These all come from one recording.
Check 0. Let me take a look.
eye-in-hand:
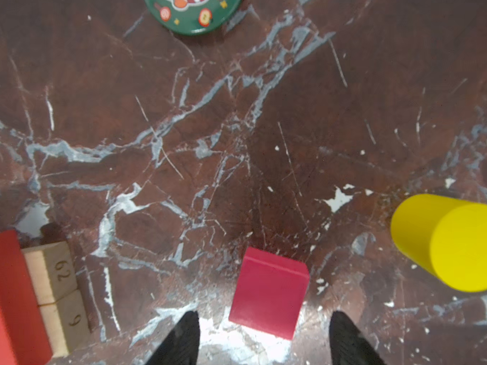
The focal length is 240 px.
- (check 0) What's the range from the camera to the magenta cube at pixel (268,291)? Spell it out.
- eleven centimetres
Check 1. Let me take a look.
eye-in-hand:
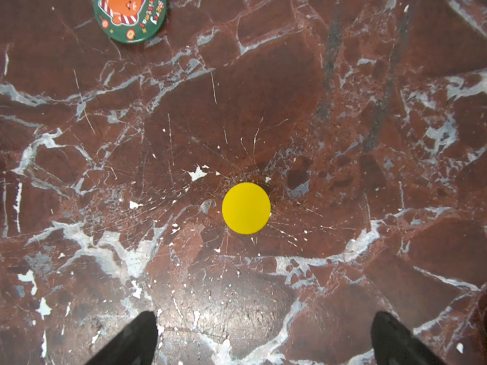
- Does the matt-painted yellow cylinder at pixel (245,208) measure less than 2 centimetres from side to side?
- no
